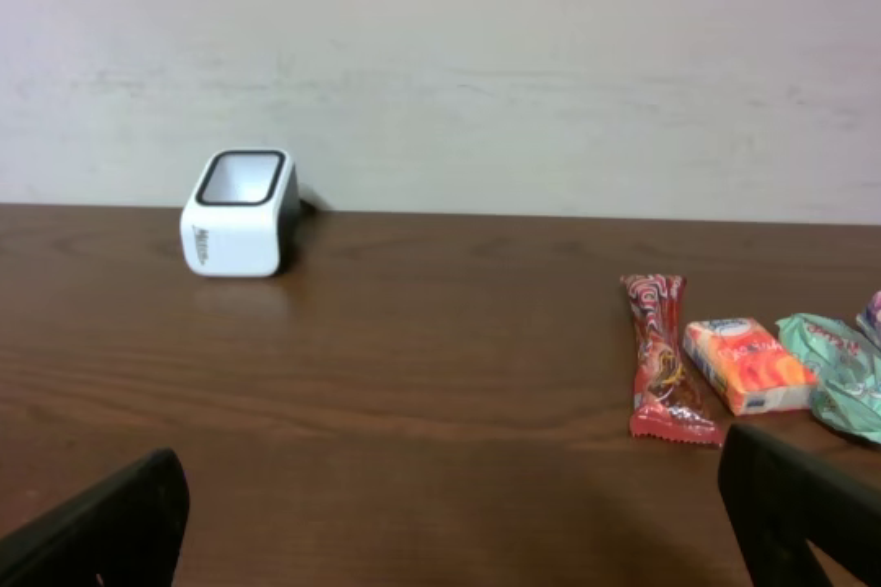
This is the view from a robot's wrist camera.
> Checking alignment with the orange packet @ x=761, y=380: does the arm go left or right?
right
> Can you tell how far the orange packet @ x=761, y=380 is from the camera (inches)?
12.9 inches
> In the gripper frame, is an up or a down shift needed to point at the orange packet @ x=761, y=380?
down
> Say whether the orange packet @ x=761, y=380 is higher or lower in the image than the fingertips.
higher
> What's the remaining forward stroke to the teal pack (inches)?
7.0 inches
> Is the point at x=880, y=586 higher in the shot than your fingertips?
no
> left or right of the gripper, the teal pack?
right
